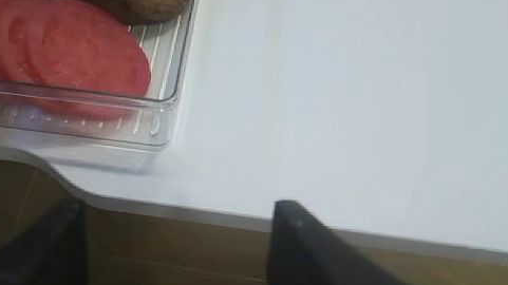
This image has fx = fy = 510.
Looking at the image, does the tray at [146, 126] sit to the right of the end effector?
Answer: no
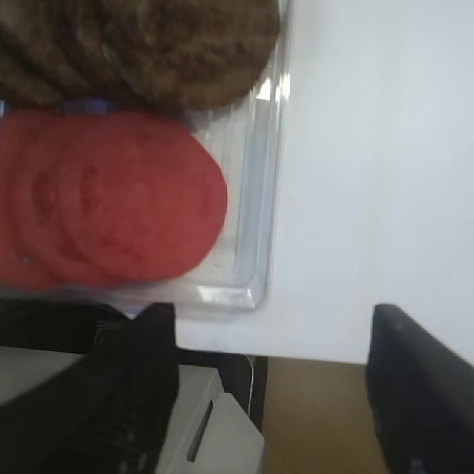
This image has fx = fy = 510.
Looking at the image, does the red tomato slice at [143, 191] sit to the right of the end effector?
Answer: no
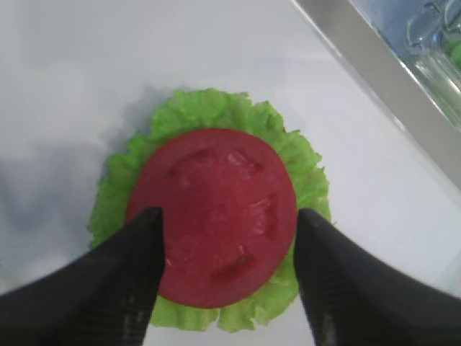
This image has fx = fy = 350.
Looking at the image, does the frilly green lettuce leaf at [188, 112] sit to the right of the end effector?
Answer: no
